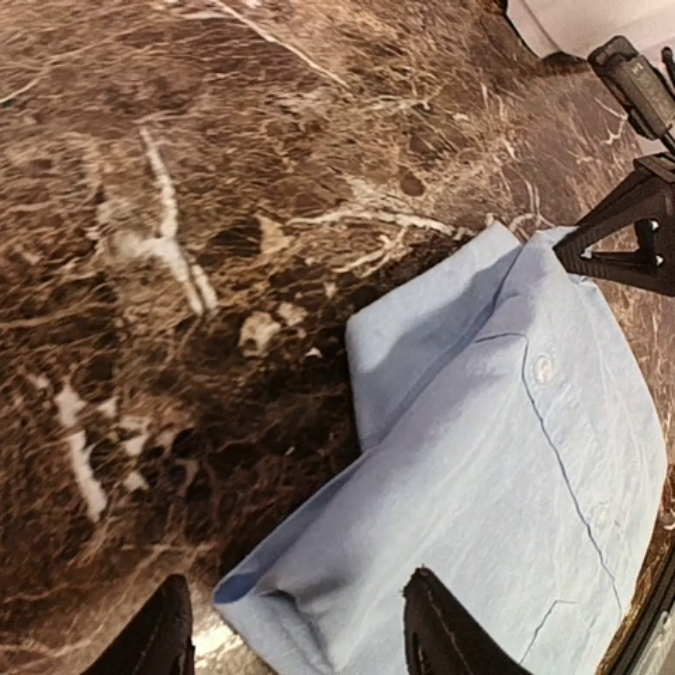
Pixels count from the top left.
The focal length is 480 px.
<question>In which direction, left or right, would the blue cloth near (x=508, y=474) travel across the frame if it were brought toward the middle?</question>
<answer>left</answer>
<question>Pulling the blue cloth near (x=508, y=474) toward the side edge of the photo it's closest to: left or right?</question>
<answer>right</answer>
